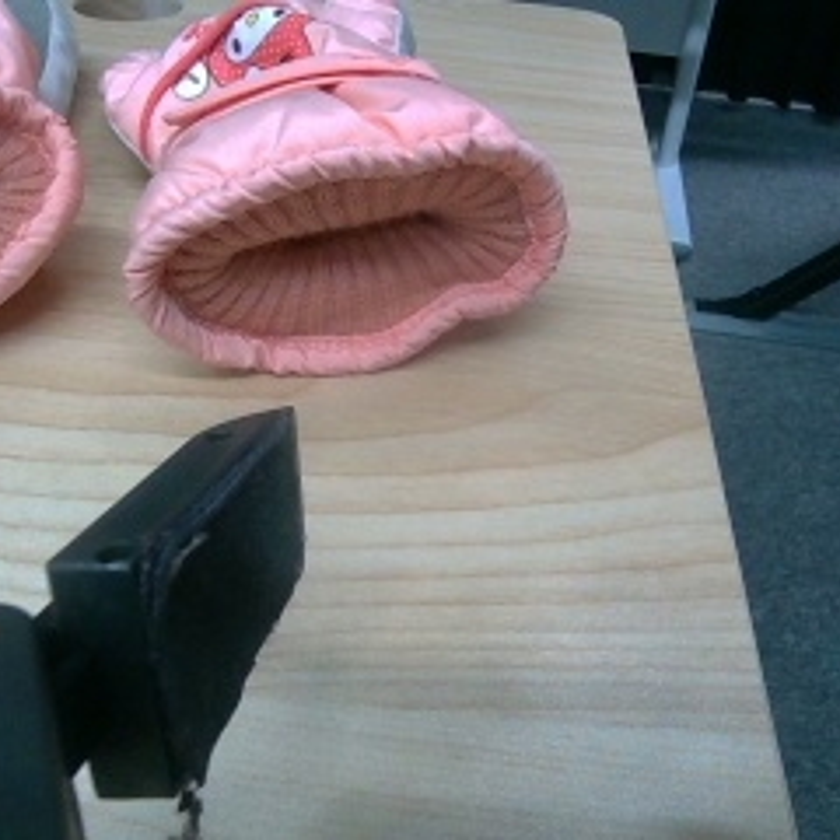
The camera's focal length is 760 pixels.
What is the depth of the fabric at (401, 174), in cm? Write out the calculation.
True size ≈ 8.5 cm
Edge pixels: (138, 208), (545, 157)
Apparent size = sqrt((545 - 138)^2 + (208 - 157)^2) = 410 px
Depth = focal length * true size / apparent size = 760 * 8.5 / 410 = 15.8 cm
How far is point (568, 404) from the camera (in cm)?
18.7
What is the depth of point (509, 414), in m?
0.182
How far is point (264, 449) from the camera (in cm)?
8.8
